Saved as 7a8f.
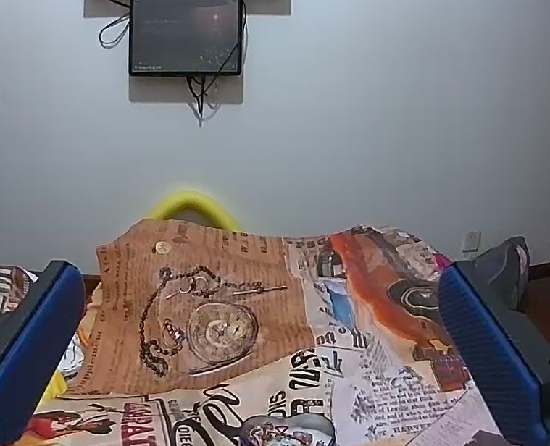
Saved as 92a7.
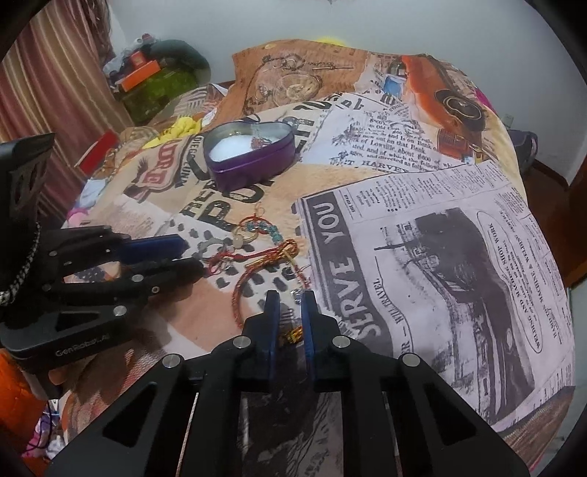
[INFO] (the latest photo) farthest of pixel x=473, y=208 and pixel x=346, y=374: Pixel x=473, y=208
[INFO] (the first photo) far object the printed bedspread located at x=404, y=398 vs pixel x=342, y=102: Pixel x=342, y=102
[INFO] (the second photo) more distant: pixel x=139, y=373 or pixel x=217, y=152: Pixel x=217, y=152
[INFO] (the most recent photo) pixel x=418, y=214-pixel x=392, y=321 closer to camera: Pixel x=392, y=321
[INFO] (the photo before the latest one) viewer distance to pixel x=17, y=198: 155.8 centimeters
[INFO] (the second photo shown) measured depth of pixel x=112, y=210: 23.4 centimeters
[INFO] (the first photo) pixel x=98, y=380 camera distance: 69.0 centimeters
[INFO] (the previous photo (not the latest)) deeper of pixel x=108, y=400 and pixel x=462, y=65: Pixel x=462, y=65
